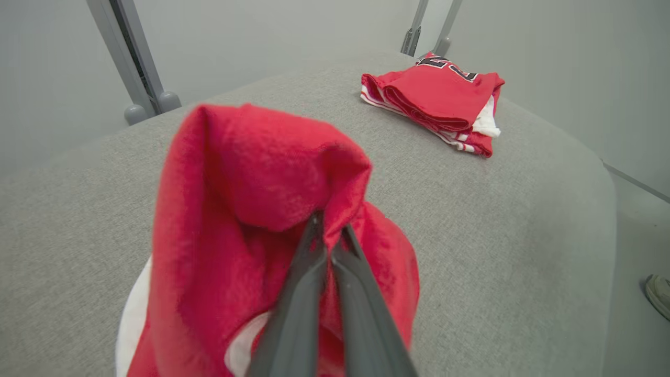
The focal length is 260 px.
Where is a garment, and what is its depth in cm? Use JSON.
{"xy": [438, 95], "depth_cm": 33.6}
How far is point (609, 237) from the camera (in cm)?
26.5
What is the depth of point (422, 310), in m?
0.175
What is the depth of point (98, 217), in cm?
18.6
